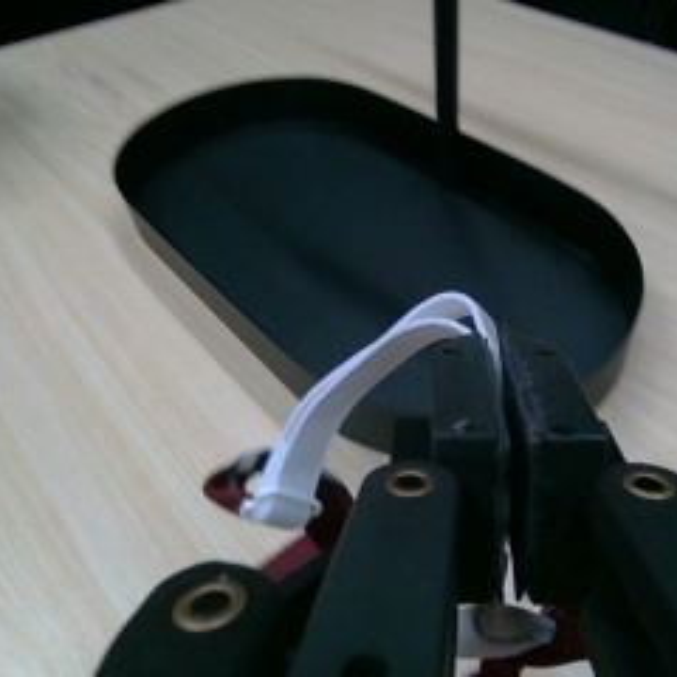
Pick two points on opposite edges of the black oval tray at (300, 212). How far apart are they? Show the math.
True span ≈ 22.6 cm
Edge pixels: (141, 233), (631, 243)
Span in the image = √((631 - 141)² + (243 - 233)²) = 490 px
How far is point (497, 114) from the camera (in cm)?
39.8
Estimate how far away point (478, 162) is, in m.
0.317
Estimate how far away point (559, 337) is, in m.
0.255
